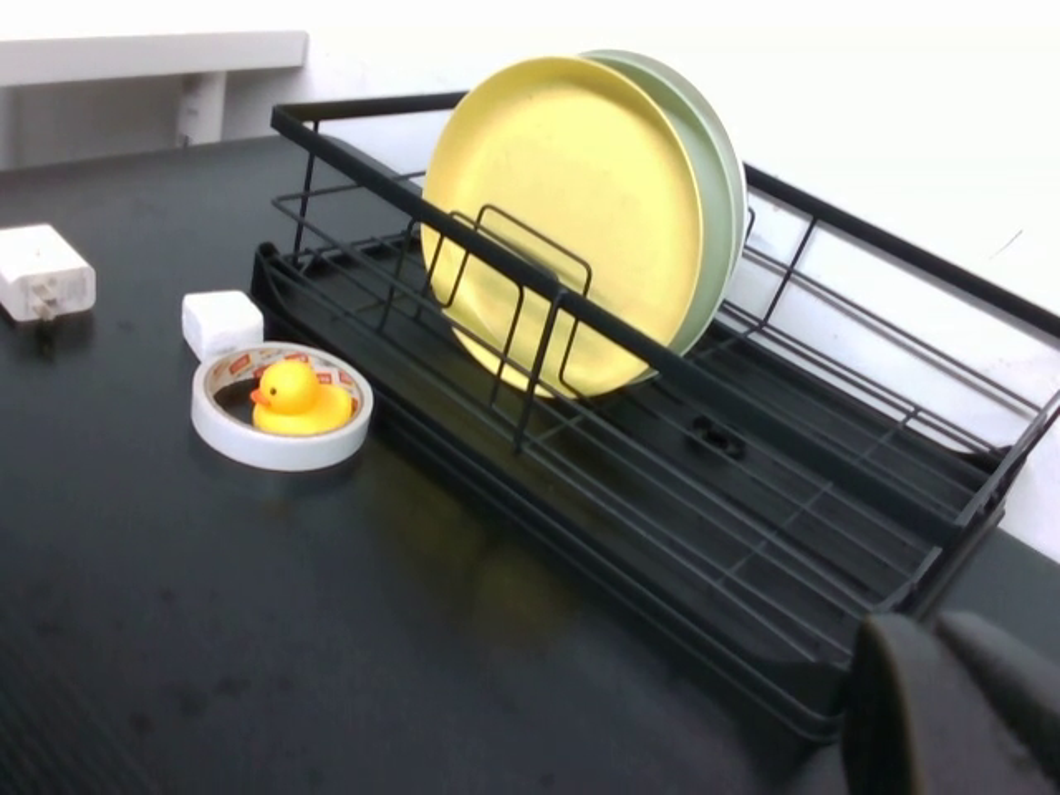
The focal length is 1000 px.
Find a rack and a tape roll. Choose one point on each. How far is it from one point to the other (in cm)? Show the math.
Rack: at (770, 492), depth ~ 58.1 cm
Tape roll: at (237, 439), depth ~ 49.7 cm
Difference in the image plane ~ 28.5 cm
Depth difference = 58.1 - 49.7 = 8.4 cm
Distance = sqrt(difference in the image plane**2 + depth difference**2) = sqrt(28.5**2 + 8.4**2) = 29.7 cm
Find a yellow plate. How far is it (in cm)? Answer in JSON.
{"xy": [557, 141], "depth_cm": 57.9}
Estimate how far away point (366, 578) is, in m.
0.458
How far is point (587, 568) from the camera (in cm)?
49.6
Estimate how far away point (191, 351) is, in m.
0.568
